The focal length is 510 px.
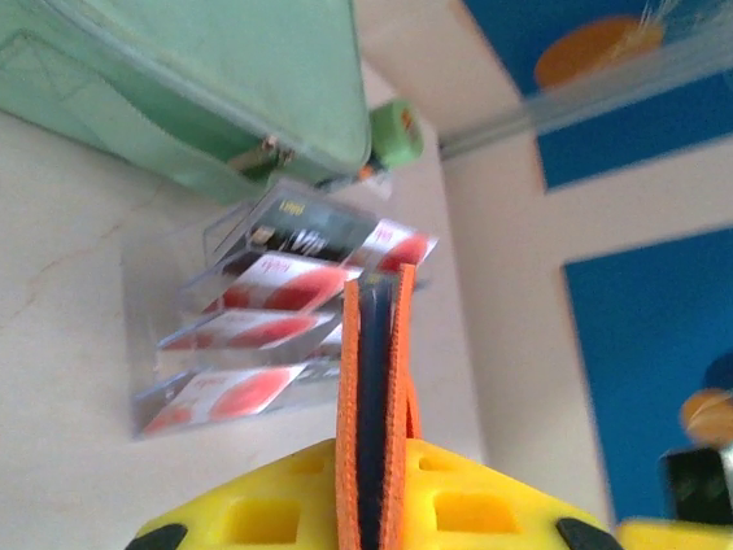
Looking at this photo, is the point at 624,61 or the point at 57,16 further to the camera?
the point at 624,61

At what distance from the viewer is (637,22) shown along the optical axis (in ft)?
2.102

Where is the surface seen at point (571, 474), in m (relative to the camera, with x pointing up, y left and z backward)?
(-0.264, -0.272, -0.674)

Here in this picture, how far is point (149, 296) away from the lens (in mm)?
292

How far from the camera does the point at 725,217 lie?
64.4 centimetres

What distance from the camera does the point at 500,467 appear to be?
0.721 metres

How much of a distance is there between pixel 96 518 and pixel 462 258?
0.655 meters

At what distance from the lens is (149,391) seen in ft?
0.862

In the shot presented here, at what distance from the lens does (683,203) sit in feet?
2.204

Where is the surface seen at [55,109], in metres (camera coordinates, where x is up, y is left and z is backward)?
(0.079, 0.149, -0.240)

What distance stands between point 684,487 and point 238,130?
0.300 meters

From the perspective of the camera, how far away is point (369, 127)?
1.251 ft

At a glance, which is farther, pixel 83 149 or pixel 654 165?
pixel 654 165

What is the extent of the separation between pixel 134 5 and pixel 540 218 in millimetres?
657

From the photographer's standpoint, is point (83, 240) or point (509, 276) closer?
point (83, 240)

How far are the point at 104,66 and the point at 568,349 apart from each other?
657 millimetres

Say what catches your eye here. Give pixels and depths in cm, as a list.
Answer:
- tray (161, 280): 30.1 cm

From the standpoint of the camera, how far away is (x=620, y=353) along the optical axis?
67.3 cm
